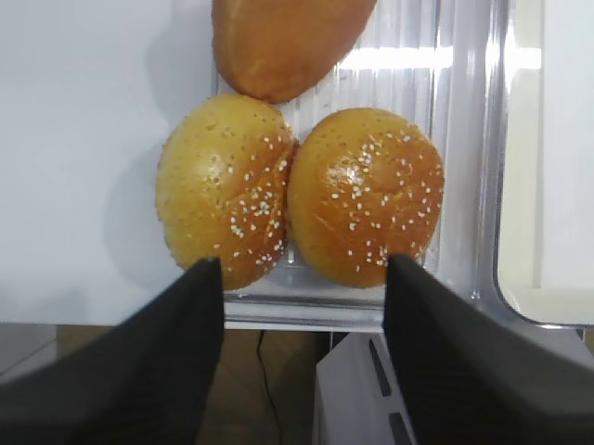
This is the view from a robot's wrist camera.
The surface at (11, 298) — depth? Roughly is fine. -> I'd say 28 cm.
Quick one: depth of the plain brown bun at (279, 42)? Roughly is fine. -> About 20 cm from the camera.
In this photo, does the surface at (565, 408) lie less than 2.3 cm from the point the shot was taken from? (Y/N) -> N.
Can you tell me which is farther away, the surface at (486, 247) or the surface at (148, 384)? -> the surface at (486, 247)
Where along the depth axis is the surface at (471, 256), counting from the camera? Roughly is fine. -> About 27 cm from the camera.
